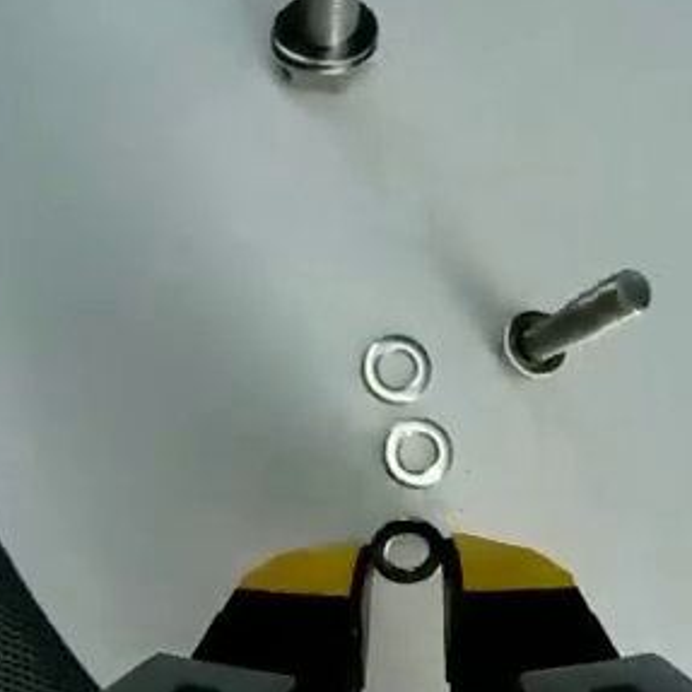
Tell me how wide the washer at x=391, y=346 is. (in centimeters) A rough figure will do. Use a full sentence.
Width-wise, the washer at x=391, y=346 comes in at 2 cm.
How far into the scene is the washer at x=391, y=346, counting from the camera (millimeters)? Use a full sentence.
In camera coordinates, the washer at x=391, y=346 has a depth of 143 mm.
